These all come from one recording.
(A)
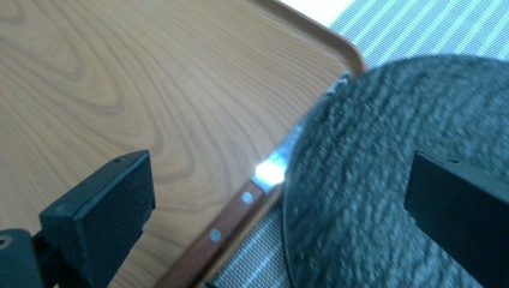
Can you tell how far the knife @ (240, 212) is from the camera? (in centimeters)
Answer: 14.9 cm
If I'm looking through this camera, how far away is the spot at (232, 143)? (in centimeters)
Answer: 17.4 cm
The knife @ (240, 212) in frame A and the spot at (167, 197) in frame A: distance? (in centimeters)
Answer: 5.0 cm
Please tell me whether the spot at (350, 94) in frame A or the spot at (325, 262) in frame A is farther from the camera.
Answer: the spot at (350, 94) in frame A
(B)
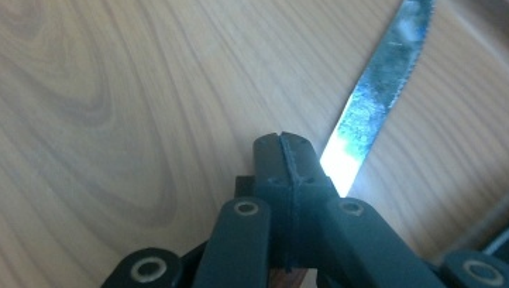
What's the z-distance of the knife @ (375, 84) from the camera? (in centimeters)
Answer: 11.6 cm
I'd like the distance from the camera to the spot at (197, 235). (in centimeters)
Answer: 11.1 cm
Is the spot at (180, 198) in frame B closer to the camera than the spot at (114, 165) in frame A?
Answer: no
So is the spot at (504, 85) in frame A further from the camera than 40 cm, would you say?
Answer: no
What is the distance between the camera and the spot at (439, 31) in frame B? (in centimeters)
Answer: 11.8 cm
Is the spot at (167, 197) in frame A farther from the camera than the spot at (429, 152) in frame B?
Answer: yes
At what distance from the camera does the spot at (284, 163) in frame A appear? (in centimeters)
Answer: 16.1 cm
